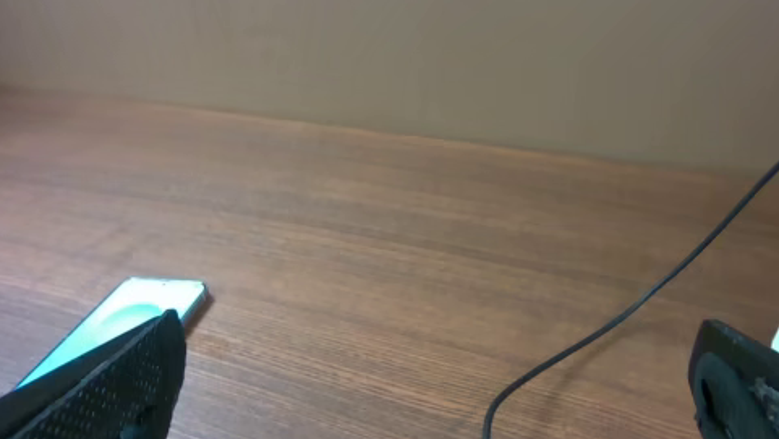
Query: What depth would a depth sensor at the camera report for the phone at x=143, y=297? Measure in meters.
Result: 0.374 m
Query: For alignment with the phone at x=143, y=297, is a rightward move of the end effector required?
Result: No
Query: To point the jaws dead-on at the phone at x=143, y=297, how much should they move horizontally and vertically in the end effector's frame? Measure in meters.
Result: Left by 0.214 m, down by 0.180 m
